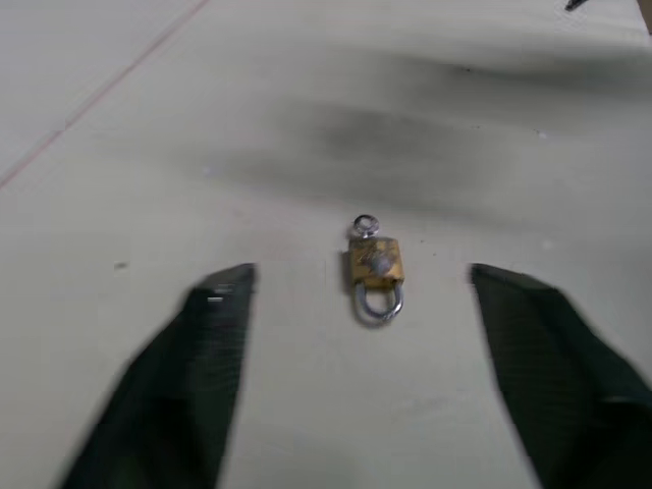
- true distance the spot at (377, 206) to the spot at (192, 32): 22.5 cm.
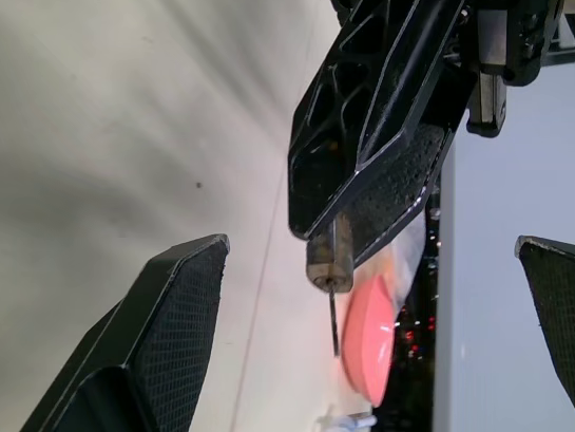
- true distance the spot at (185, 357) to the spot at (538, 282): 7.7 cm.
